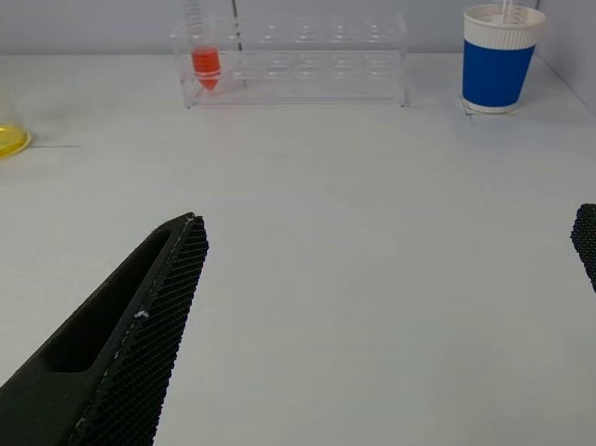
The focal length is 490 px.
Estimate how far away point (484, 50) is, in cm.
46.0
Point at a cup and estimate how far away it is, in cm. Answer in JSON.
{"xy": [500, 42], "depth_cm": 44.9}
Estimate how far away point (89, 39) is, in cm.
65.5
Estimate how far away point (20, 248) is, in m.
0.336
